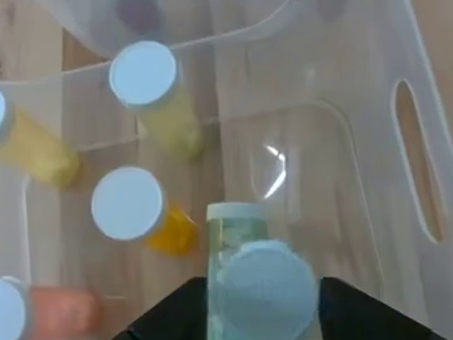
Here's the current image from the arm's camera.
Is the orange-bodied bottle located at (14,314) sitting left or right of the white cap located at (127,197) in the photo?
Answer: Left
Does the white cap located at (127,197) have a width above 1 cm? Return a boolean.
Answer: True
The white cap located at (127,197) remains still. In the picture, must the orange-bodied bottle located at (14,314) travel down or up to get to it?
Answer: Up
